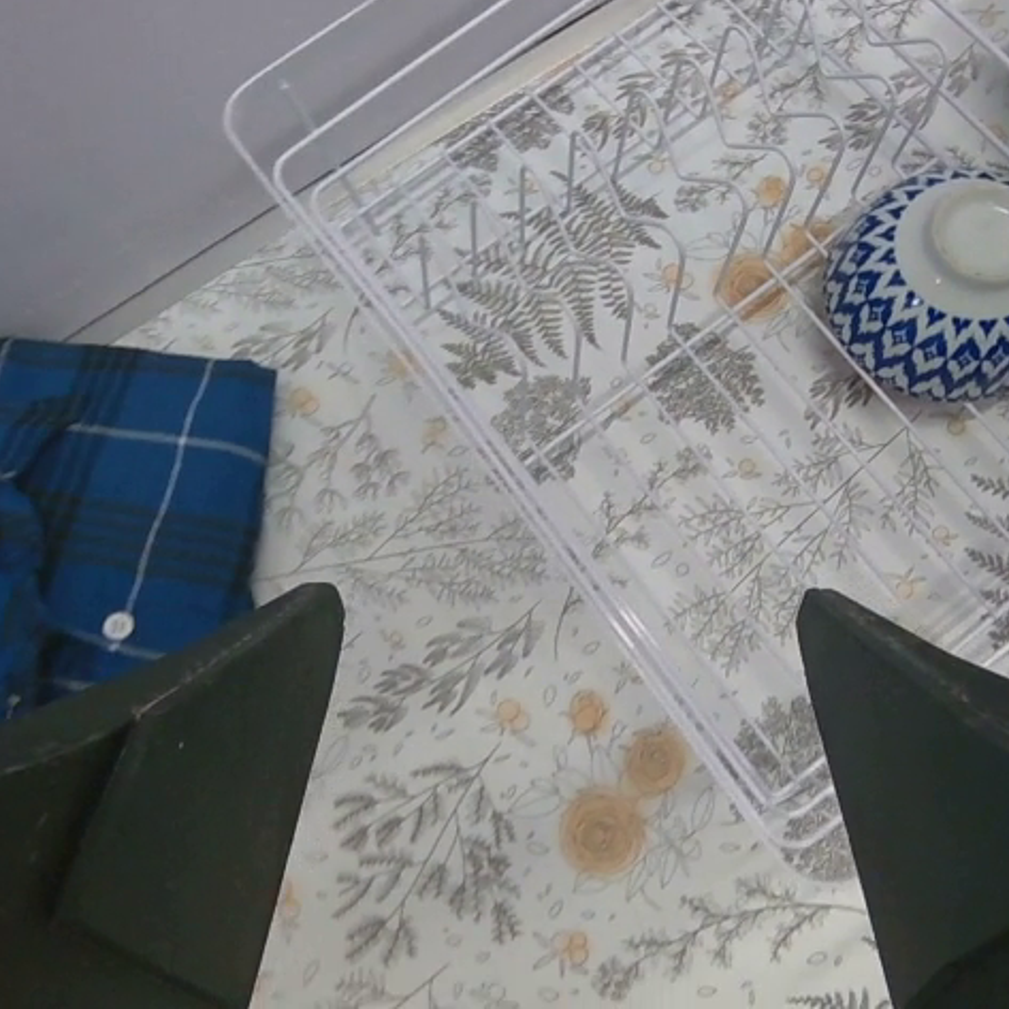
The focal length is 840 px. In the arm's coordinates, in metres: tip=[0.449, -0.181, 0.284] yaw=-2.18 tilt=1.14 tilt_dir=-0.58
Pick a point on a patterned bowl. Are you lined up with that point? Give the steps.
Patterned bowl: pixel (950, 278)
Where the gripper would land, going straight down: (604, 683)
Offset right in the image ≈ 0.153 m
Offset up in the image ≈ 0.170 m
Image right, in the arm's axes = (cos(yaw), sin(yaw)) = (cos(-2.18), sin(-2.18)) = (-0.572, -0.820)
Image up, in the arm's axes = (-sin(yaw), cos(yaw)) = (0.820, -0.572)
Move = offset right × image right + offset up × image up = 0.153 × (-0.572, -0.820) + 0.170 × (0.820, -0.572) = (0.052, -0.223) m
Target = tip + move = (0.449, -0.181) + (0.052, -0.223) = (0.501, -0.404) m
Distance to move = √(0.052² + (-0.223)²) = 0.229 m
Lined up (within 0.02 m)? 0.229 ≥ 0.02, so no
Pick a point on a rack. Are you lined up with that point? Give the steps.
Rack: pixel (589, 267)
Where the gripper would land, going straight down: (604, 683)
Offset right in the image ≈ -0.008 m
Offset up in the image ≈ 0.223 m
Image right, in the arm's axes = (cos(yaw), sin(yaw)) = (cos(-2.18), sin(-2.18)) = (-0.572, -0.820)
Image up, in the arm's axes = (-sin(yaw), cos(yaw)) = (0.820, -0.572)
Move = offset right × image right + offset up × image up = -0.008 × (-0.572, -0.820) + 0.223 × (0.820, -0.572) = (0.187, -0.121) m
Target = tip + move = (0.449, -0.181) + (0.187, -0.121) = (0.636, -0.302) m
Distance to move = √(0.187² + (-0.121)²) = 0.223 m
Lined up (within 0.02 m)? 0.223 ≥ 0.02, so no
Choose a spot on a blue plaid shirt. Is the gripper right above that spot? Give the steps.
Blue plaid shirt: pixel (88, 487)
Where the gripper would land, going straight down: (604, 683)
Offset right in the image ≈ -0.259 m
Offset up in the image ≈ 0.093 m
Image right, in the arm's axes = (cos(yaw), sin(yaw)) = (cos(-2.18), sin(-2.18)) = (-0.572, -0.820)
Image up, in the arm's axes = (-sin(yaw), cos(yaw)) = (0.820, -0.572)
Move = offset right × image right + offset up × image up = -0.259 × (-0.572, -0.820) + 0.093 × (0.820, -0.572) = (0.224, 0.159) m
Target = tip + move = (0.449, -0.181) + (0.224, 0.159) = (0.673, -0.022) m
Distance to move = √(0.224² + 0.159²) = 0.275 m
Lined up (within 0.02 m)? 0.275 ≥ 0.02, so no
